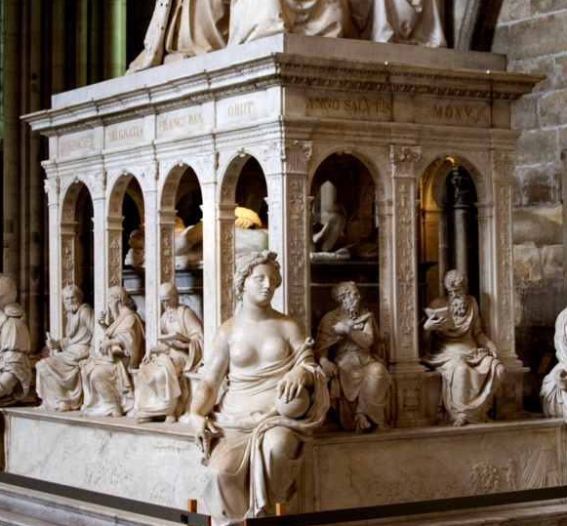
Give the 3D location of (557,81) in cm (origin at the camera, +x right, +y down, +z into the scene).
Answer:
(243, -161, 1217)

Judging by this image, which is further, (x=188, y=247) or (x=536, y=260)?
(x=536, y=260)

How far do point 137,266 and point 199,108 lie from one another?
2.32m

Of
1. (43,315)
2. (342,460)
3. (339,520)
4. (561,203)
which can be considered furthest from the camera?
(43,315)

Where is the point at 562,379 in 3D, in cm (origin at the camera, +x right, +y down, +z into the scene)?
(178, 74, 875)

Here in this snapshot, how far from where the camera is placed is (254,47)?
844 cm

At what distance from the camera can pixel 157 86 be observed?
29.9ft

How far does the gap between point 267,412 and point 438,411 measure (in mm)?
1410

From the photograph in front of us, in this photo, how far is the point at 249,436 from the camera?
7499 mm

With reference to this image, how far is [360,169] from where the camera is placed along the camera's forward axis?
10.3m

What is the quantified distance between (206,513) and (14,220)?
10.2 m

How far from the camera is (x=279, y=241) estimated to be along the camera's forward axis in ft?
26.9

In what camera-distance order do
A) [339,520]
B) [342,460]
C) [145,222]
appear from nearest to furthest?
[339,520] < [342,460] < [145,222]

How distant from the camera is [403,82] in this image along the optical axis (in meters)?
8.57

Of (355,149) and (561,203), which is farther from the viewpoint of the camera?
(561,203)

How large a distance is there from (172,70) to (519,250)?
4578mm

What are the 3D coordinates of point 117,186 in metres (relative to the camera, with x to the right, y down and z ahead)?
(-1.20, -0.55, 9.99)

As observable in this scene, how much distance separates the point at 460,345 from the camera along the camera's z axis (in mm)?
8766

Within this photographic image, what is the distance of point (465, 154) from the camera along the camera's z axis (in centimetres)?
886

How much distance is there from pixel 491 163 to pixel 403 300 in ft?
3.74

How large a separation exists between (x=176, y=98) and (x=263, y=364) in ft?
7.03

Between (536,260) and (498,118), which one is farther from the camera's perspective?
(536,260)

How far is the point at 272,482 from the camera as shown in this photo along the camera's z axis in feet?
24.3
